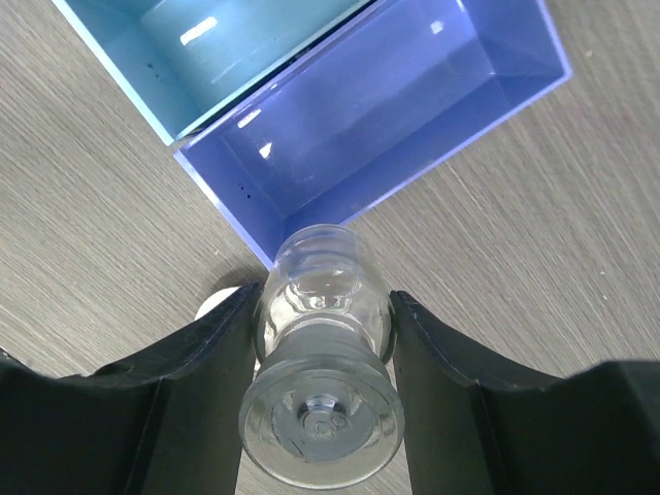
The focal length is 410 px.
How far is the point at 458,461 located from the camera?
0.218 ft

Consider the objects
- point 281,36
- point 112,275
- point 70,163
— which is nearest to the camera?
point 281,36

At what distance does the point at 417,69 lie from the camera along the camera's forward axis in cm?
24.1

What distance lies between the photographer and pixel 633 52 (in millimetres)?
243

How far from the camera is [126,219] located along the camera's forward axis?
26.5 centimetres

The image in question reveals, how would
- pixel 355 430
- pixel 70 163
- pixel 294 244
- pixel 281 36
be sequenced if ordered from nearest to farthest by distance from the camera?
pixel 355 430, pixel 294 244, pixel 281 36, pixel 70 163

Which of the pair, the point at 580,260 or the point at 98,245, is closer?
the point at 98,245

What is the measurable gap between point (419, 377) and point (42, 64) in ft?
0.882

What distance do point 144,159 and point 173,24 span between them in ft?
0.264

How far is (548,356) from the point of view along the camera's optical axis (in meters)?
0.322

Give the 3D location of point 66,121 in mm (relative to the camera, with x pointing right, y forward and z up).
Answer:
(-160, 242, 76)

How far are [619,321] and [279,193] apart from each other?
0.280 m

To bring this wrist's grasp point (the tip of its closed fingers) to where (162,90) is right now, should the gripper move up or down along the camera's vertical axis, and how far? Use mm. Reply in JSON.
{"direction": "up", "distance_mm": 97}

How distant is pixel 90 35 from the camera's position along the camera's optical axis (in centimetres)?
16.1

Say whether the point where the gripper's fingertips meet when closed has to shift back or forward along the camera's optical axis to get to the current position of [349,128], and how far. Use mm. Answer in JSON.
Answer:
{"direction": "forward", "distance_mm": 103}

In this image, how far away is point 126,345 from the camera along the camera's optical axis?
300 mm

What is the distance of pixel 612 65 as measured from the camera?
0.805 ft

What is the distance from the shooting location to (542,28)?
183 mm

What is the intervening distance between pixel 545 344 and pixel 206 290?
0.264 m

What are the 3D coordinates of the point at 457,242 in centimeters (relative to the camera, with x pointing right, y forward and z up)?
(8.8, 28.2, 0.3)

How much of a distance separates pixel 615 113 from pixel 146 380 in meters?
0.305

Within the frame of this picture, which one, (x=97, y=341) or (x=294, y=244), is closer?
(x=294, y=244)

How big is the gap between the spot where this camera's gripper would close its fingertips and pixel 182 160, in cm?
9.1

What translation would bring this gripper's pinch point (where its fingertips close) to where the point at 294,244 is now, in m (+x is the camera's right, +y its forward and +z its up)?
(-0.012, 0.007, 0.019)

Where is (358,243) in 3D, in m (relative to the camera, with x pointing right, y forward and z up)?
(0.011, 0.165, 0.001)

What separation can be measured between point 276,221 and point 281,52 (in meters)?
0.100

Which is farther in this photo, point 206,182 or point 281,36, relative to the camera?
point 281,36
